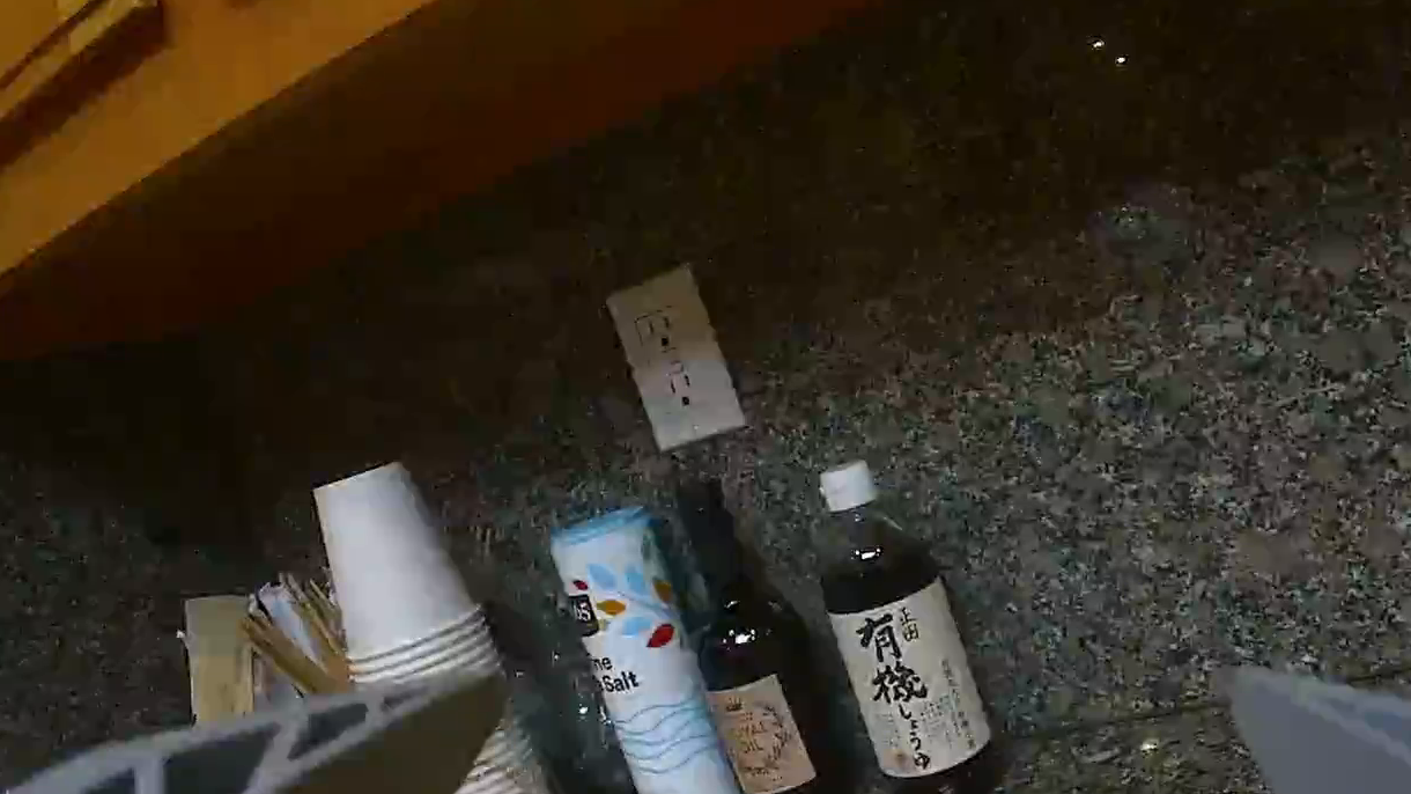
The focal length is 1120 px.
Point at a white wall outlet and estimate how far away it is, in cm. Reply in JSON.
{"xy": [664, 326], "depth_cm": 73.6}
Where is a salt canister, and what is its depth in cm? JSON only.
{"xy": [613, 581], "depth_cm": 70.1}
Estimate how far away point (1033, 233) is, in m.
0.642
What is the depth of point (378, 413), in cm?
83.7
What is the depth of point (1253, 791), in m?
0.546
